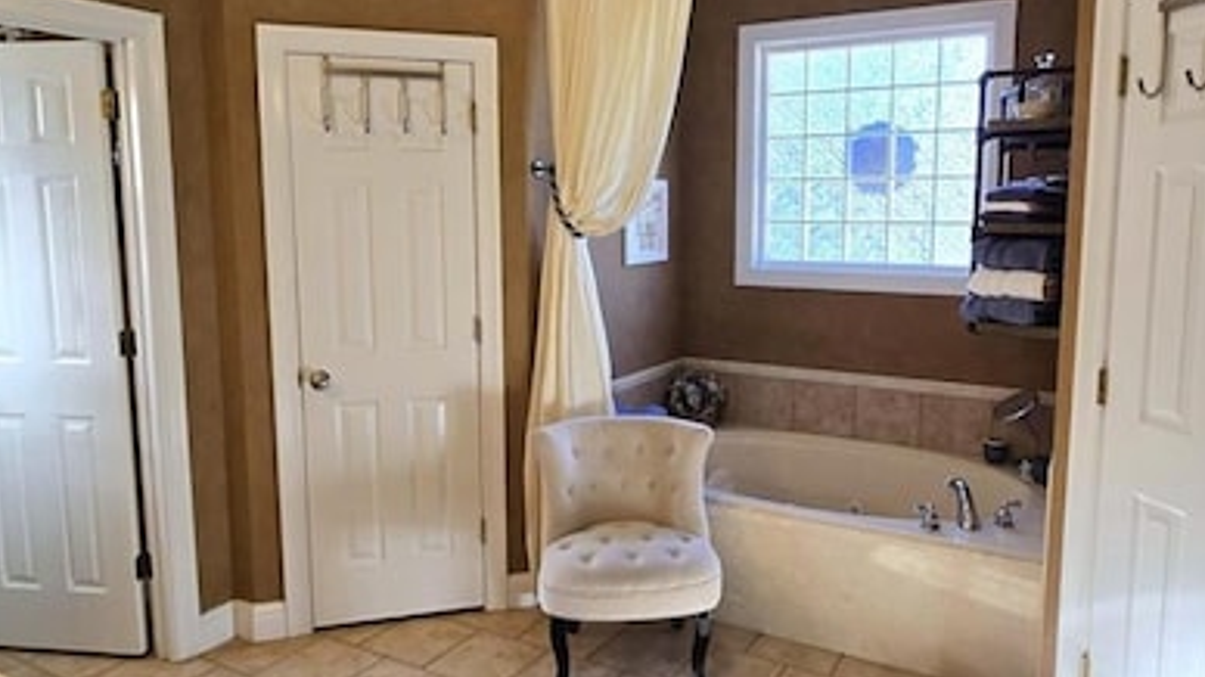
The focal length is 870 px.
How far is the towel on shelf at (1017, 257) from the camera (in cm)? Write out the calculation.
Edges: (972, 251), (1063, 256)
True span ~ 29.2 cm
Span in pixels = sqrt((1063 - 972)**2 + (256 - 251)**2) = 91 px
Distance = focal length * true span / span in pixels = 870 * 29.2 / 91 = 279.2 cm
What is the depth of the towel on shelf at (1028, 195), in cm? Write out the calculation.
Edges: (980, 201), (1066, 200)
True span ~ 27.7 cm
Span in pixels = sqrt((1066 - 980)**2 + (201 - 200)**2) = 86 px
Distance = focal length * true span / span in pixels = 870 * 27.7 / 86 = 280.2 cm
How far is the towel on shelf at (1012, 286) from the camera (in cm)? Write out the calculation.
Edges: (968, 280), (1057, 288)
True span ~ 28.6 cm
Span in pixels = sqrt((1057 - 968)**2 + (288 - 280)**2) = 89 px
Distance = focal length * true span / span in pixels = 870 * 28.6 / 89 = 279.6 cm
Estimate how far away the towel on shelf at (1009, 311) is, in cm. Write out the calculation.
Edges: (960, 309), (1058, 315)
True span ~ 31.6 cm
Span in pixels = sqrt((1058 - 960)**2 + (315 - 309)**2) = 98 px
Distance = focal length * true span / span in pixels = 870 * 31.6 / 98 = 280.5 cm
